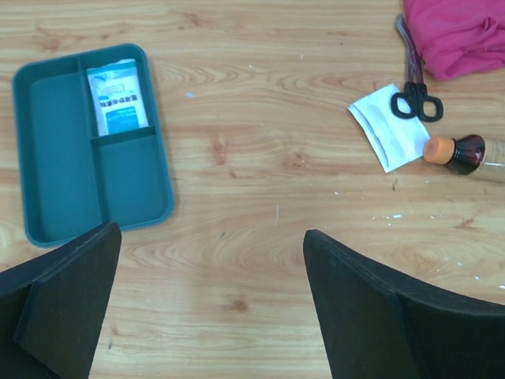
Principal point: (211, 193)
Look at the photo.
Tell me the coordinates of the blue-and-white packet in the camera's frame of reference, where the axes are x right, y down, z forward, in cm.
(-10.9, -11.1, 40.3)

